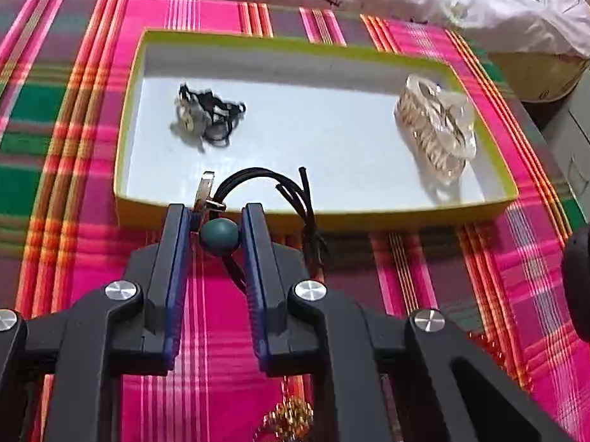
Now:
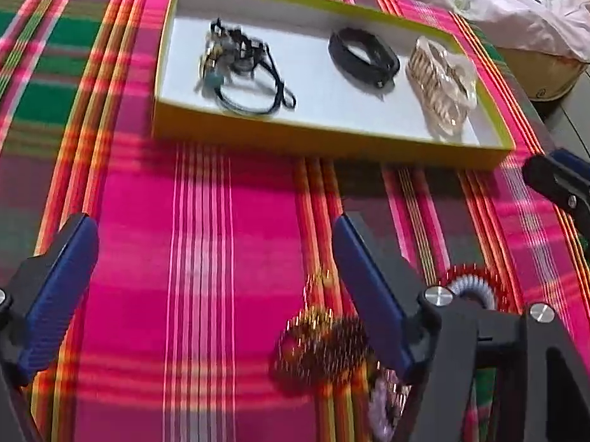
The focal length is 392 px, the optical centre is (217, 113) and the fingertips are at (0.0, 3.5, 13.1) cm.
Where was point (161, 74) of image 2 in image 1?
[124, 155]
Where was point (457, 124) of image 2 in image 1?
[454, 175]
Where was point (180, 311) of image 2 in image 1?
[153, 408]
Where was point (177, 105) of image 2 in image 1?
[136, 201]
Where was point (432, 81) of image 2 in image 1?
[427, 130]
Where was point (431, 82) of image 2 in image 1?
[426, 131]
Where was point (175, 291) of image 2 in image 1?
[148, 388]
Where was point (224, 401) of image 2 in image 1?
out of view
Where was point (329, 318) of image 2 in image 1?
[308, 411]
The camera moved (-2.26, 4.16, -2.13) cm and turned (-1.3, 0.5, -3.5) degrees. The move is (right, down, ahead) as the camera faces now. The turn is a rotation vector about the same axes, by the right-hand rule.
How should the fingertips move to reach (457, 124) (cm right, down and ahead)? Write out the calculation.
In image 1: (454, 175)
Lens distortion: too large to triangulate
Estimated depth ≈ 27.9 cm
Right of the camera ≈ 19.7 cm
Down from the camera ≈ 0.9 cm
From the fingertips = (right, down, depth) − fingertips = (19.7, 0.9, 27.9) − (0.0, 3.5, 13.1) = (19.7, -2.6, 14.8) cm
Between the fingers? no
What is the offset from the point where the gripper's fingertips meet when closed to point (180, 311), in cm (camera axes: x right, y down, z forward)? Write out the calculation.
In image 1: (153, 408)
Lens distortion: too large to triangulate
Estimated depth ≈ 17.1 cm
Right of the camera ≈ -1.8 cm
Down from the camera ≈ 9.5 cm
From the fingertips = (right, down, depth) − fingertips = (-1.8, 9.5, 17.1) − (0.0, 3.5, 13.1) = (-1.8, 6.0, 4.0) cm
Between the fingers? no
